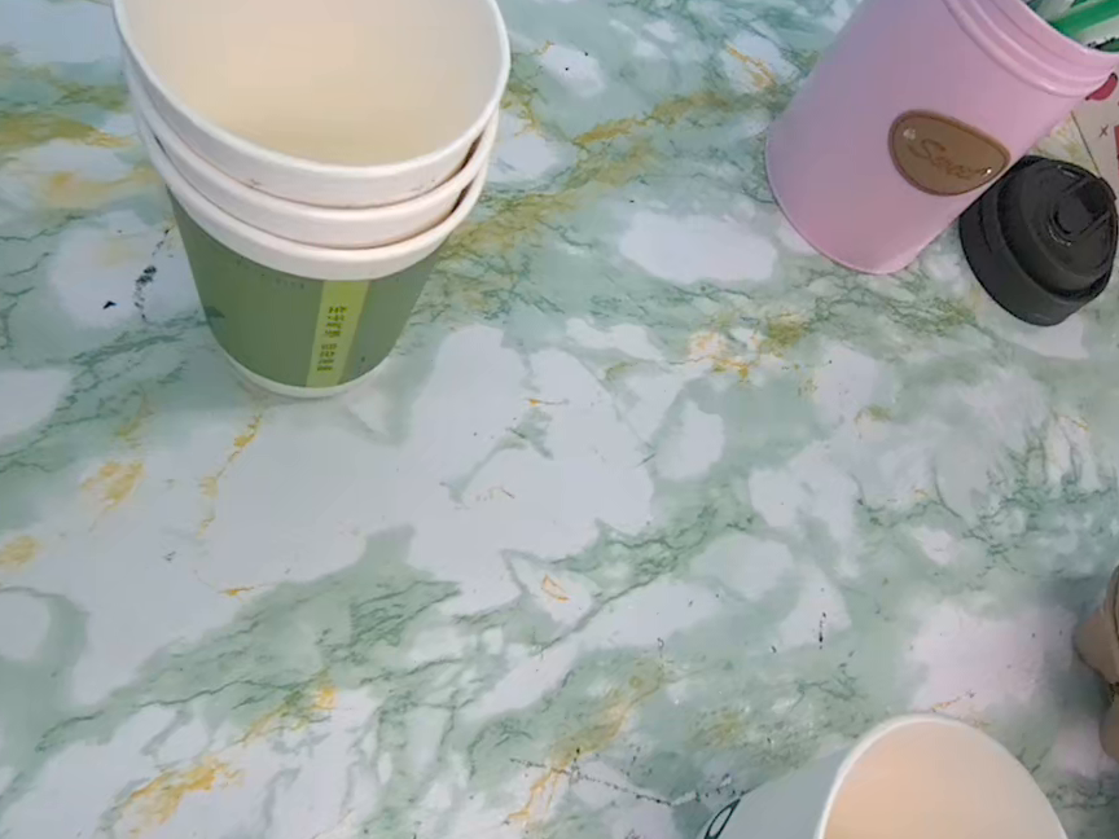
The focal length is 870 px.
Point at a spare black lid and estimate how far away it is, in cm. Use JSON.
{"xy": [1043, 234], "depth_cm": 48.2}
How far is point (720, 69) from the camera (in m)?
0.484
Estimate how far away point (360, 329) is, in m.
0.271
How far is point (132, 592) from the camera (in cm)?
27.1
